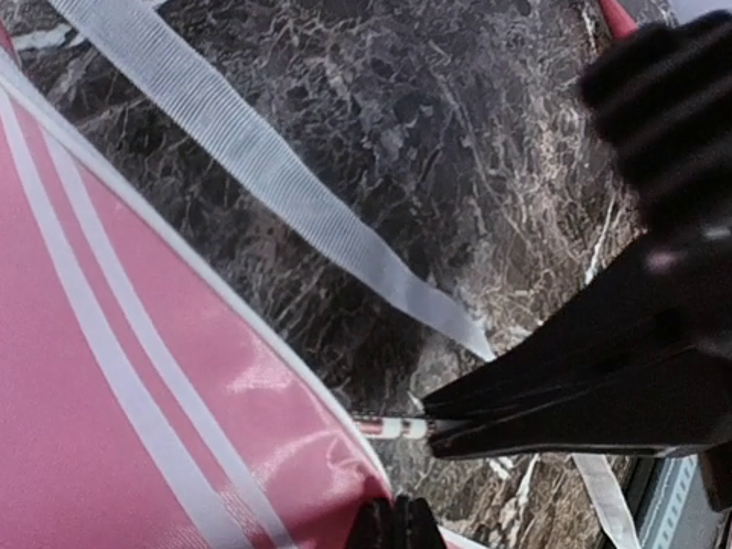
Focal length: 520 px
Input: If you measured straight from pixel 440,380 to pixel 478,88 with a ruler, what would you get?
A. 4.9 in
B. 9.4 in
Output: A.
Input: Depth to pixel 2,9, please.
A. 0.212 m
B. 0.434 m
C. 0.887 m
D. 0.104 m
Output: D.
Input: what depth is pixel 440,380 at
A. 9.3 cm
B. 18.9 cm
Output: B.
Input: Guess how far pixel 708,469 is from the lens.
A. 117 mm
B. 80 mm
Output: A.
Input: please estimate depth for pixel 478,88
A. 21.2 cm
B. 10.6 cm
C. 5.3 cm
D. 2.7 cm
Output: A.
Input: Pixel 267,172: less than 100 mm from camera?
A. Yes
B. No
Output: B.
